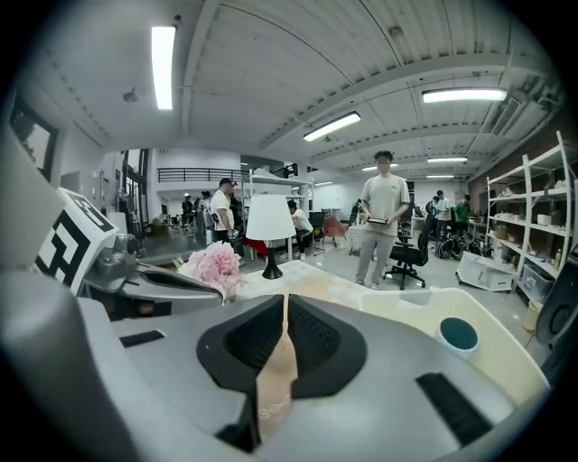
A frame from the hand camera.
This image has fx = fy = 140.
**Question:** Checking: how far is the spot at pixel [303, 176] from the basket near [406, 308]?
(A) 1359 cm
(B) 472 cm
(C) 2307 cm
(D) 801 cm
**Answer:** B

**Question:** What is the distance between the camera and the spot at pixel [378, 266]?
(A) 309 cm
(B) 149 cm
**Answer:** B

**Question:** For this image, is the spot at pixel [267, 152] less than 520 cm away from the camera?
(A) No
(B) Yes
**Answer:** B

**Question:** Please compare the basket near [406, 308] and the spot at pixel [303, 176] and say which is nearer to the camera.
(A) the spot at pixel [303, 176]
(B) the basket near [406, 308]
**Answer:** B

